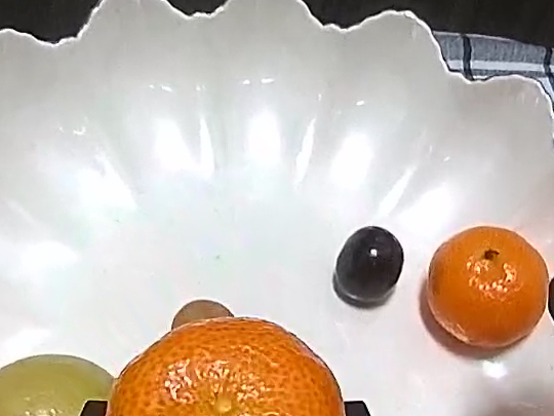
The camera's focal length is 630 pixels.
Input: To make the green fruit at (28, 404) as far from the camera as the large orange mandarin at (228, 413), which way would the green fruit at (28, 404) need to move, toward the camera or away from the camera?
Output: toward the camera
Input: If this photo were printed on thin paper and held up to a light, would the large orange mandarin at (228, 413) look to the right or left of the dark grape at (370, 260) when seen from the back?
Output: right
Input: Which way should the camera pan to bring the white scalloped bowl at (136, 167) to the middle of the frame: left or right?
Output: left
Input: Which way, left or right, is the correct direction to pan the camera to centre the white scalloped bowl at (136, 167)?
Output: left
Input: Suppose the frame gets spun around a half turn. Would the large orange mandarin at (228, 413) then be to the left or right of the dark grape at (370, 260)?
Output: right
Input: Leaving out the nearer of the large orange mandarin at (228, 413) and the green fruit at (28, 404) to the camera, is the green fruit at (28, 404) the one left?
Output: yes
